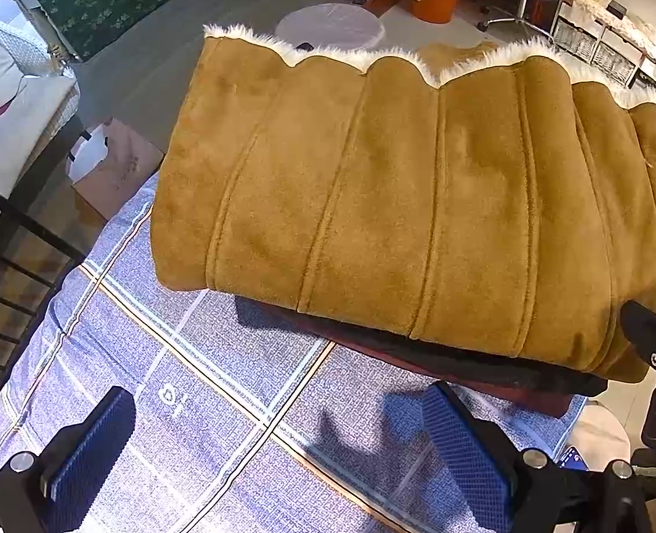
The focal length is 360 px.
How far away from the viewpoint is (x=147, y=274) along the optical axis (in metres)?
0.400

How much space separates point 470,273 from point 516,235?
0.126 ft

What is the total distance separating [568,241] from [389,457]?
26.2 centimetres

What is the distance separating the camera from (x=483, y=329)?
0.640 feet

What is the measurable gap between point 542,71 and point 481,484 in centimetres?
24.5

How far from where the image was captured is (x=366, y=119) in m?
0.224

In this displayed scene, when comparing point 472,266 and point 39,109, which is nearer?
point 472,266

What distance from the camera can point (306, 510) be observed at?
307 mm

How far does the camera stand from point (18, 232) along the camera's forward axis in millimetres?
1135

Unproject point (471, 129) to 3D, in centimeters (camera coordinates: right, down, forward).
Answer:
(9.8, -9.2, 21.5)

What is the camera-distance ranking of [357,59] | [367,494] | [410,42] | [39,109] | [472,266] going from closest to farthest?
[472,266], [357,59], [367,494], [39,109], [410,42]

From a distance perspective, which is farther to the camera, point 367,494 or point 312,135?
point 367,494

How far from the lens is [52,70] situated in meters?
0.930

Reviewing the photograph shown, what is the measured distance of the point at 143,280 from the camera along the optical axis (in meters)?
0.399

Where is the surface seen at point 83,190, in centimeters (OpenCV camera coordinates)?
(-70.3, -23.2, 85.0)

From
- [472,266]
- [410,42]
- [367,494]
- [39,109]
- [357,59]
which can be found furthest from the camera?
[410,42]

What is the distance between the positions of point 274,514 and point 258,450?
0.244 feet

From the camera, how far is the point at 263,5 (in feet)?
5.141

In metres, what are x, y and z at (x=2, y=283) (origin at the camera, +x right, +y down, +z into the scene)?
(-1.355, 0.056, 1.039)

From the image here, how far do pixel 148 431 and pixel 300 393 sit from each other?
0.607 ft

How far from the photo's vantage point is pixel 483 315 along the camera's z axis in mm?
193

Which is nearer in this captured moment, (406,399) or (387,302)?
(387,302)

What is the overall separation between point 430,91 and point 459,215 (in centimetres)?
10.5
